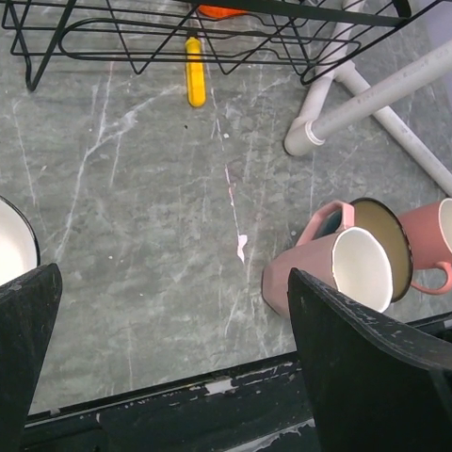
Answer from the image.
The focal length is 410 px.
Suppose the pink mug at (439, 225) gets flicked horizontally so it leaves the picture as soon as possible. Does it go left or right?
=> Right
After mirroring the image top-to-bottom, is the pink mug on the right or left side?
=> Right
